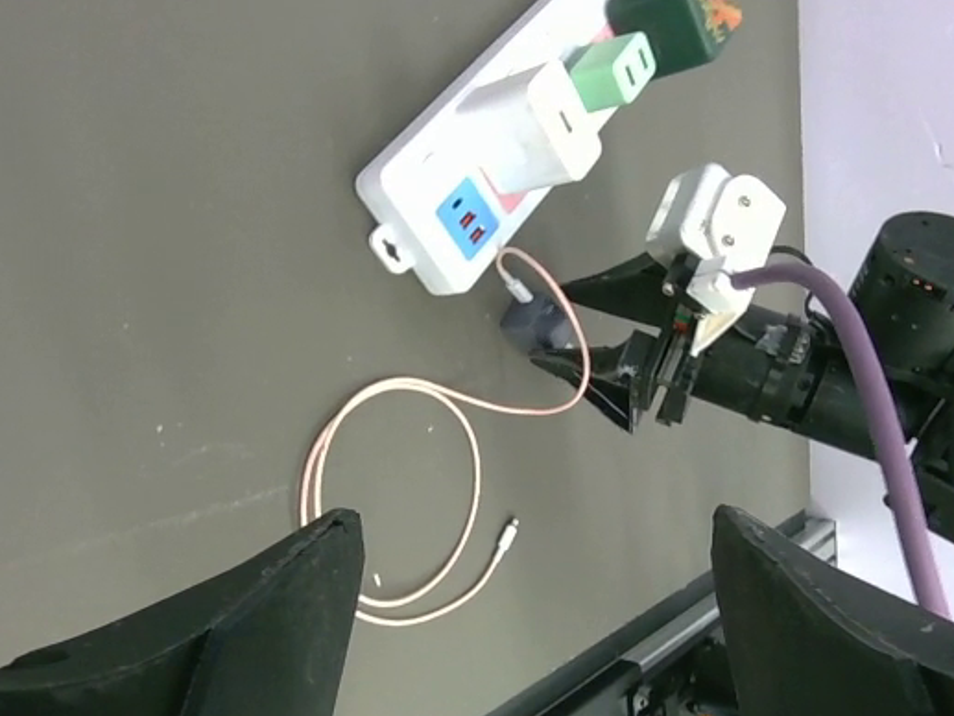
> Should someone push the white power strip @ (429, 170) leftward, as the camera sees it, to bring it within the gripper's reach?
no
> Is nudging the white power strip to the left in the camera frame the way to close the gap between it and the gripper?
no
